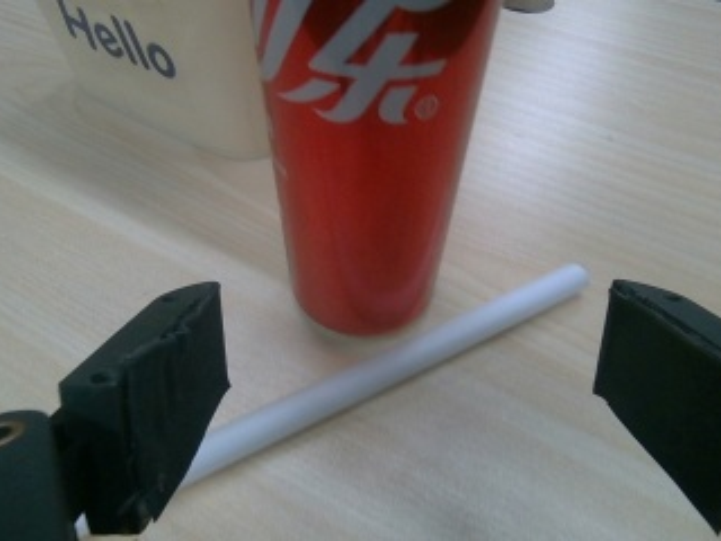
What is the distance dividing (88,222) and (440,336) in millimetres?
159

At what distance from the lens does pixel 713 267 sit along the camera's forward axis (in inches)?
8.23

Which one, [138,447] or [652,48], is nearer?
[138,447]

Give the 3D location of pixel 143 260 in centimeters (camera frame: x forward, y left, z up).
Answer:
(20.3, 9.0, 0.4)

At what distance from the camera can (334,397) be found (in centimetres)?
16.4

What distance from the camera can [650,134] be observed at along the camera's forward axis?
0.265m

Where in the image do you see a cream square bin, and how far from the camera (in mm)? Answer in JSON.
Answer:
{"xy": [172, 68], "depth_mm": 212}

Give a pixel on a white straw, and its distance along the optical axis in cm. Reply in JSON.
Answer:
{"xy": [397, 366], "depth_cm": 17.2}

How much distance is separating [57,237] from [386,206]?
6.23 inches

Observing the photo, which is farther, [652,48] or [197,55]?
[652,48]

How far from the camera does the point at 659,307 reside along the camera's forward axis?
3.18 inches

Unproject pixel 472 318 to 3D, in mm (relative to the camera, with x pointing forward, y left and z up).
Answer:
(181, -41, -18)

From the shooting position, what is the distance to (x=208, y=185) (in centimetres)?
23.1

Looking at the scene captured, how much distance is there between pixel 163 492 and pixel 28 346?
138 mm

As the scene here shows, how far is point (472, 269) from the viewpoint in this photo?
0.205 m

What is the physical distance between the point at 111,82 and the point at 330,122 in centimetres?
19.0

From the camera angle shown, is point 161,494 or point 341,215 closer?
point 161,494

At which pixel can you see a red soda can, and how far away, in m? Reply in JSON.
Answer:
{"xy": [375, 158], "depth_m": 0.115}

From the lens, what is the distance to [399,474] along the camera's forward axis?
0.506 ft

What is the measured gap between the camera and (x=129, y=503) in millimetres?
67
